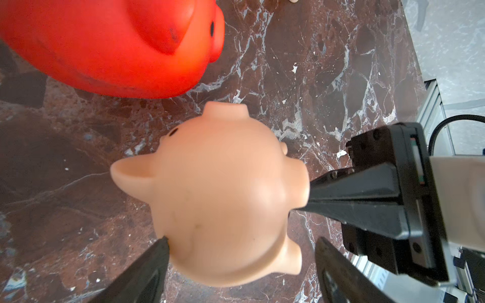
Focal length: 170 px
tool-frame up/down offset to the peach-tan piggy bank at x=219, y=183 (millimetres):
36 up
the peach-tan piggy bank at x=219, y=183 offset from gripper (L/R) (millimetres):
11 left
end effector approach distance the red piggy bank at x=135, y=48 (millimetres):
29
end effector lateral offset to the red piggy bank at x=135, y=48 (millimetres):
50 left
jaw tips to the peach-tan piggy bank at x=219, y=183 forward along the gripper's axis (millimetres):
7
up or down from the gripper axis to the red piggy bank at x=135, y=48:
up
